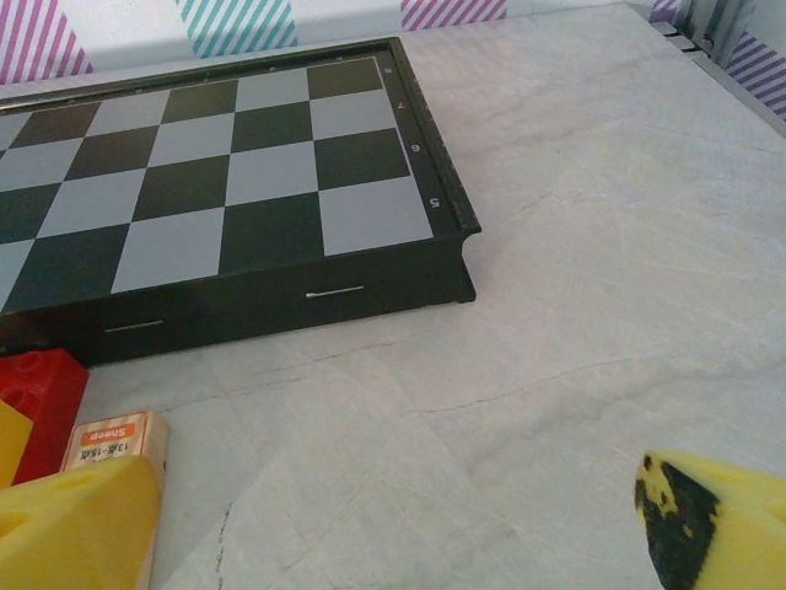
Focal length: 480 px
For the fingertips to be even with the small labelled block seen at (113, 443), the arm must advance 58 millimetres.
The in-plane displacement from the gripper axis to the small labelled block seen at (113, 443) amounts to 96 millimetres to the left and 46 millimetres down.
